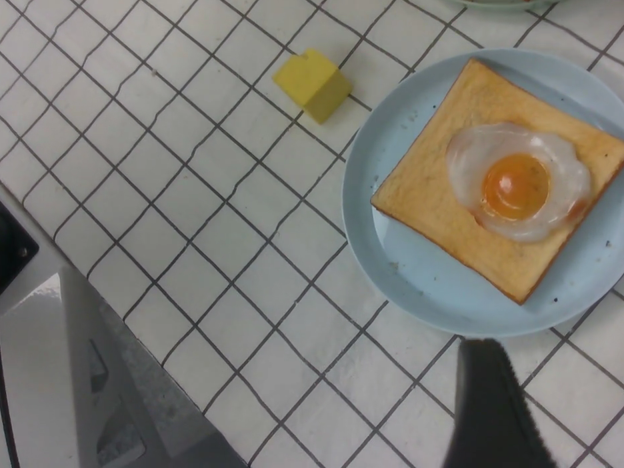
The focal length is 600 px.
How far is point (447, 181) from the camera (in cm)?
38.6
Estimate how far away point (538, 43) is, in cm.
40.9
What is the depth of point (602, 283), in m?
0.352
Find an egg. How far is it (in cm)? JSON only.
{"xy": [519, 177], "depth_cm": 36.3}
